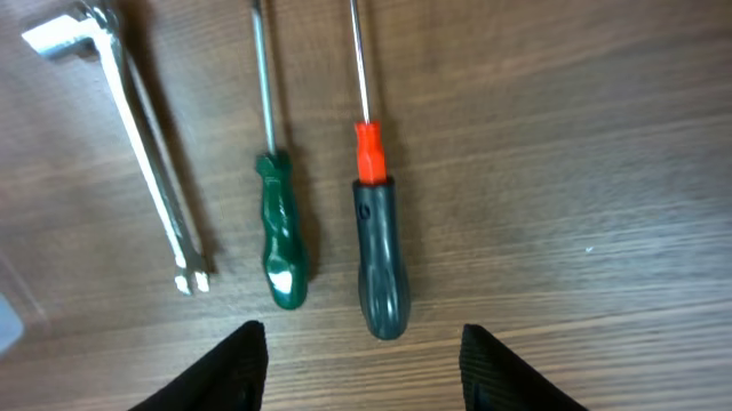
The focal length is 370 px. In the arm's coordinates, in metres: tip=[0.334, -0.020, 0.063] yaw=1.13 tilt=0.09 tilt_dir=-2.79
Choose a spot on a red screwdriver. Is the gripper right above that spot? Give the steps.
Red screwdriver: at (382, 272)
Spot straight below the gripper: (372, 240)
Gap right in the image ≈ 0.005 m
Gap up in the image ≈ -0.014 m
Image right, in the arm's axes = (cos(yaw), sin(yaw)) = (cos(1.13), sin(1.13)) = (0.427, 0.904)
Image up, in the arm's axes = (-sin(yaw), cos(yaw)) = (-0.904, 0.427)
Move = gap right × image right + gap up × image up = 0.005 × (0.427, 0.904) + (-0.014) × (-0.904, 0.427) = (0.015, -0.001) m
Target = tip + move = (0.334, -0.020) + (0.015, -0.001) = (0.349, -0.021) m
Distance to move = √(0.015² + (-0.001)²) = 0.015 m
Lined up (within 0.02 m)? 0.015 < 0.02, so yes
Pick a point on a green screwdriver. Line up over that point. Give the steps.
Green screwdriver: at (286, 255)
Spot straight below the gripper: (372, 240)
Gap right in the image ≈ -0.037 m
Gap up in the image ≈ -0.011 m
Image right, in the arm's axes = (cos(yaw), sin(yaw)) = (cos(1.13), sin(1.13)) = (0.427, 0.904)
Image up, in the arm's axes = (-sin(yaw), cos(yaw)) = (-0.904, 0.427)
Move = gap right × image right + gap up × image up = -0.037 × (0.427, 0.904) + (-0.011) × (-0.904, 0.427) = (-0.006, -0.038) m
Target = tip + move = (0.334, -0.020) + (-0.006, -0.038) = (0.328, -0.058) m
Distance to move = √((-0.006)² + (-0.038)²) = 0.038 m
Lined up to begin with (within 0.02 m)? 0.038 ≥ 0.02, so no
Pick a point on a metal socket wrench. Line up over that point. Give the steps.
Metal socket wrench: at (82, 32)
Spot straight below the gripper: (372, 240)
Gap right in the image ≈ -0.109 m
Gap up in the image ≈ 0.077 m
Image right, in the arm's axes = (cos(yaw), sin(yaw)) = (cos(1.13), sin(1.13)) = (0.427, 0.904)
Image up, in the arm's axes = (-sin(yaw), cos(yaw)) = (-0.904, 0.427)
Move = gap right × image right + gap up × image up = -0.109 × (0.427, 0.904) + 0.077 × (-0.904, 0.427) = (-0.116, -0.066) m
Target = tip + move = (0.334, -0.020) + (-0.116, -0.066) = (0.218, -0.086) m
Distance to move = √((-0.116)² + (-0.066)²) = 0.133 m
Lined up to begin with (within 0.02 m)? 0.133 ≥ 0.02, so no
